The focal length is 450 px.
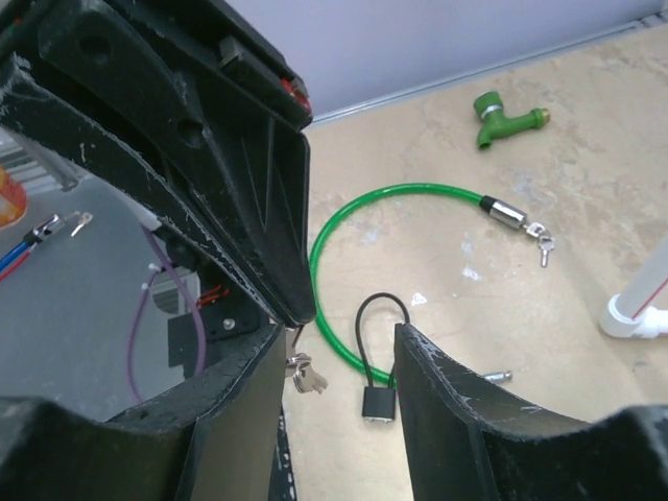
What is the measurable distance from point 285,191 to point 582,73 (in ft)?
2.186

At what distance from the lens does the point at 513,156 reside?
616 millimetres

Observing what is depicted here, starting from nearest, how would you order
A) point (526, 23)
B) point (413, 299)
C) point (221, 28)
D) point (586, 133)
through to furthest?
1. point (221, 28)
2. point (413, 299)
3. point (586, 133)
4. point (526, 23)

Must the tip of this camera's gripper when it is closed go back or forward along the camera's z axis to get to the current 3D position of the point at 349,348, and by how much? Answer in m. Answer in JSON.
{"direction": "forward", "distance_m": 0.368}

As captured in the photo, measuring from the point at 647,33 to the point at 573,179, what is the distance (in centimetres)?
32.2

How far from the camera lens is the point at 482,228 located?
1.853ft

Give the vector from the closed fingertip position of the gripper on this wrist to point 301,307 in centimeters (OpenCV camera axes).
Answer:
(-1.4, -0.7, 2.3)

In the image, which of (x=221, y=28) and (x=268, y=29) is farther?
(x=268, y=29)

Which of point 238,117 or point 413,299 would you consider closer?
point 238,117

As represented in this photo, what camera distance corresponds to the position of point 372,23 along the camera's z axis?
678mm

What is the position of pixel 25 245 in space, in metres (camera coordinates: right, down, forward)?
(-0.460, -0.007, 0.679)

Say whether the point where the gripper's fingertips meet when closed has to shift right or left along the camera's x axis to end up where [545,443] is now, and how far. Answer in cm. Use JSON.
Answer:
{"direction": "right", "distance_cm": 1.9}

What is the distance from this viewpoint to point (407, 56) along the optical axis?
0.735 meters

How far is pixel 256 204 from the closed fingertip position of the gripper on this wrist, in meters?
0.059

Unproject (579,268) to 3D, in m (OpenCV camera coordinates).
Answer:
(0.282, 0.021, 0.511)

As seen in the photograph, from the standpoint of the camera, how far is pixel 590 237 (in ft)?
1.733

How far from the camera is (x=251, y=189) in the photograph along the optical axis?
17.1 cm

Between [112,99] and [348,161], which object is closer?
[112,99]

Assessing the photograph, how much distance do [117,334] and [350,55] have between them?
0.530 m

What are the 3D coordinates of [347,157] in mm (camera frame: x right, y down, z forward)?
(20, -139, 676)

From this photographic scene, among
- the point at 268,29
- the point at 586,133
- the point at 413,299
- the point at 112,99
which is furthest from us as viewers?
the point at 268,29

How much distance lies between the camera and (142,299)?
601 mm

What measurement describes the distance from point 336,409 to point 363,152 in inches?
14.57

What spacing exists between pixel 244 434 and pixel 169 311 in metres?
0.536

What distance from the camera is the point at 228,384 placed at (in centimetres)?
8.9

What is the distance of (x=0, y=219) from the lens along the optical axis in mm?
703

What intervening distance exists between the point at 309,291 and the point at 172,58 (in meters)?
0.093
